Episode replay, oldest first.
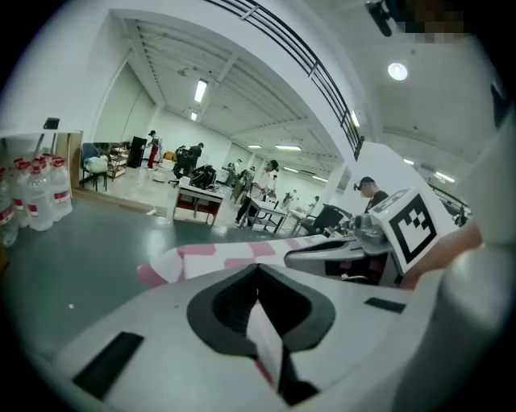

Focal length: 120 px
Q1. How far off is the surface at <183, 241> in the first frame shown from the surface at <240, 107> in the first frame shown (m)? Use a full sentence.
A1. The Euclidean distance from the surface at <240, 107> in the first frame shown to the surface at <183, 241> in the first frame shown measures 3.67 m.

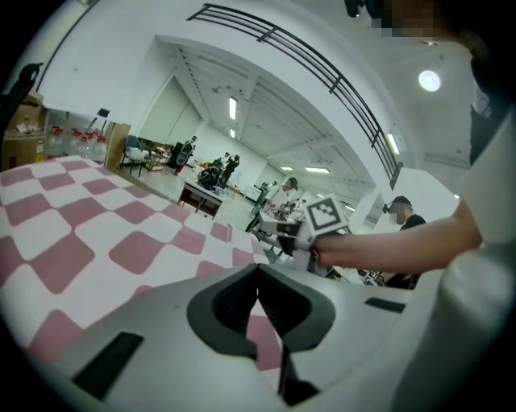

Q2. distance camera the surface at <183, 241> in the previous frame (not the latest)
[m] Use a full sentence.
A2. By my estimate, the surface at <183, 241> in the previous frame (not the latest) is 1.17 m from the camera.

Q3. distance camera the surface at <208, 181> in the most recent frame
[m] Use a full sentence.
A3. The z-distance from the camera to the surface at <208, 181> in the most recent frame is 1.65 m.

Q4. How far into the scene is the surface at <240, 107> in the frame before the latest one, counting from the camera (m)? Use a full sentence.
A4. Seen from the camera, the surface at <240, 107> in the frame before the latest one lies at a depth of 2.92 m.

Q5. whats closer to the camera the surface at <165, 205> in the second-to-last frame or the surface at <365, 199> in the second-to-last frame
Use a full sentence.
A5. Weighing the surface at <165, 205> in the second-to-last frame against the surface at <365, 199> in the second-to-last frame for camera distance, the nearer is the surface at <165, 205> in the second-to-last frame.

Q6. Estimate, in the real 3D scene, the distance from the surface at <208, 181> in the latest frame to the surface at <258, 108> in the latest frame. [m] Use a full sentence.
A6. Measured in 3D, the distance from the surface at <208, 181> in the latest frame to the surface at <258, 108> in the latest frame is 2.54 m.

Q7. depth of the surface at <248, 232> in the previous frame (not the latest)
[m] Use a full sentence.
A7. The camera sees the surface at <248, 232> in the previous frame (not the latest) at a depth of 2.07 m.

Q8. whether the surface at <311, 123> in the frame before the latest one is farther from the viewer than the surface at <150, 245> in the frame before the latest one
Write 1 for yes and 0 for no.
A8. 1

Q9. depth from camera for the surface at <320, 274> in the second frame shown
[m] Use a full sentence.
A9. The camera's distance to the surface at <320, 274> in the second frame shown comes out to 0.20 m.

